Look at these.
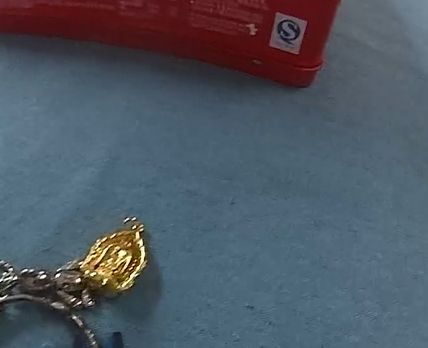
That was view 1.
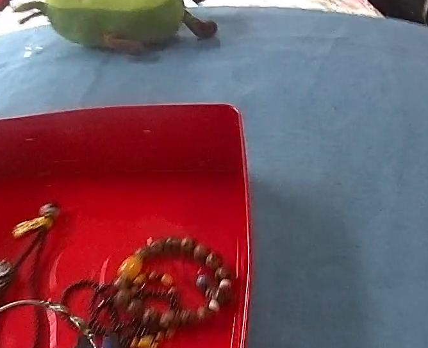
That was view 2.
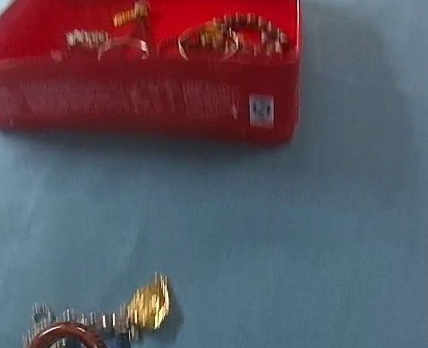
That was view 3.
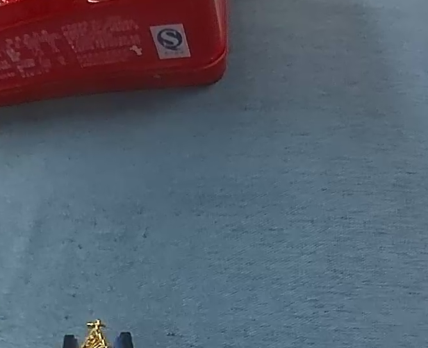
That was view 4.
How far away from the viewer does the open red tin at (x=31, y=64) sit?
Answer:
18.5 centimeters.
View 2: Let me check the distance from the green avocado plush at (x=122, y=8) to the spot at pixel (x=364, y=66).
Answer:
30.2 centimeters.
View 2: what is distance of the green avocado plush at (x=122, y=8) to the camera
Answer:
44.8 centimeters.
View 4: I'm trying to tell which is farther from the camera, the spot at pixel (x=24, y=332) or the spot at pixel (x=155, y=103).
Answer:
The spot at pixel (x=155, y=103).
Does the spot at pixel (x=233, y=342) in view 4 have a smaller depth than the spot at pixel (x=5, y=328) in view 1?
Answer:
No.
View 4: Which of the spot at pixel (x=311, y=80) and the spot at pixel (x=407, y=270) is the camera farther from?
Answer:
The spot at pixel (x=311, y=80).
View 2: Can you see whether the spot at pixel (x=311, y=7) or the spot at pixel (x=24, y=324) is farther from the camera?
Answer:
The spot at pixel (x=311, y=7).
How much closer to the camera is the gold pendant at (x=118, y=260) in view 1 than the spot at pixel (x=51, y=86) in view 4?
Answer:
7.1 centimeters.
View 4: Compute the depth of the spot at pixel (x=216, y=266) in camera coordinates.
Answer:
15.1 centimeters.
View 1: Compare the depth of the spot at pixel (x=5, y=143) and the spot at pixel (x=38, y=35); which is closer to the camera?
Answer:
The spot at pixel (x=5, y=143).
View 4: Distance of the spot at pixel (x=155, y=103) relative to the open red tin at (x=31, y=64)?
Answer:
6.8 centimeters.
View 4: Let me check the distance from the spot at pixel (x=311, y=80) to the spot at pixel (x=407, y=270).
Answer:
10.1 centimeters.
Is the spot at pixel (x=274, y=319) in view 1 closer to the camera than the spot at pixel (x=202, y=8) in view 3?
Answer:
Yes.
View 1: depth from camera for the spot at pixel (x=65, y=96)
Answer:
17.8 centimeters.
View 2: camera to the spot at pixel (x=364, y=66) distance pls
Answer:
46.1 centimeters.
